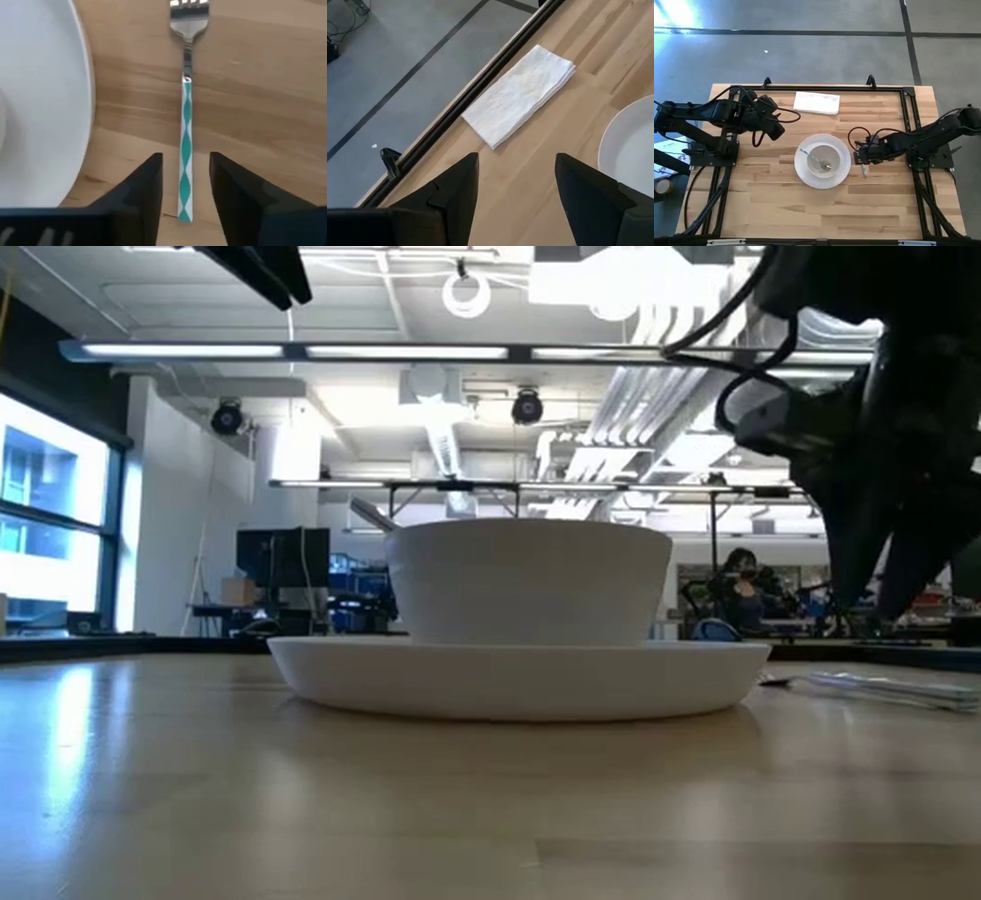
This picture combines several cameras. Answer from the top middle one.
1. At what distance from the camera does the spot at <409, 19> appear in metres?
2.31 meters
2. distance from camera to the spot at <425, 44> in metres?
2.05 meters
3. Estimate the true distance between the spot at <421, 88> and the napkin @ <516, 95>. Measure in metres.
1.48 meters
